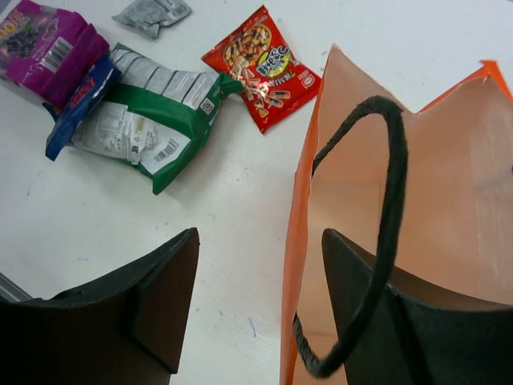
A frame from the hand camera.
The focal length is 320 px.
1. Distance from the end of the fingers to the dark blue packet, please. (Unit: cm)
~35.8 cm
